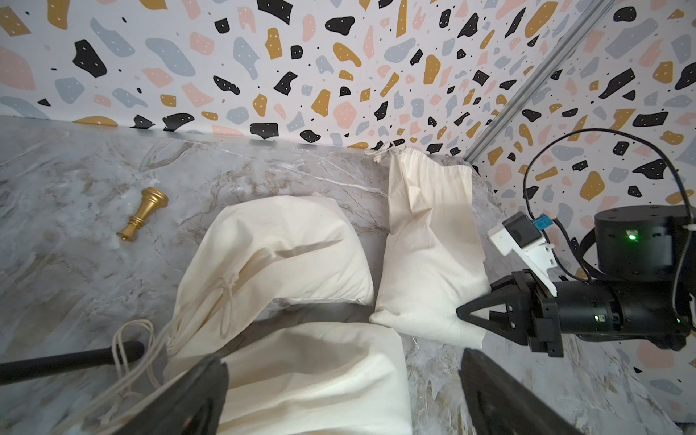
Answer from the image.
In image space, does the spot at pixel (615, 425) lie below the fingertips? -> Yep.
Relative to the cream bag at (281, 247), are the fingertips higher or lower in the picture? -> The fingertips are lower in the picture.
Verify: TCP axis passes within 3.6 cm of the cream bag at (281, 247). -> Nope.
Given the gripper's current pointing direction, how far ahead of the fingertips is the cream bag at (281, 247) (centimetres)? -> The approach depth from the fingertips to the cream bag at (281, 247) is about 16.5 cm.
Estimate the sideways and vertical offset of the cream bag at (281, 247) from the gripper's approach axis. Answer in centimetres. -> The sideways and vertical offset from the gripper's axis to the cream bag at (281, 247) is 6.8 cm to the left and 5.1 cm down.
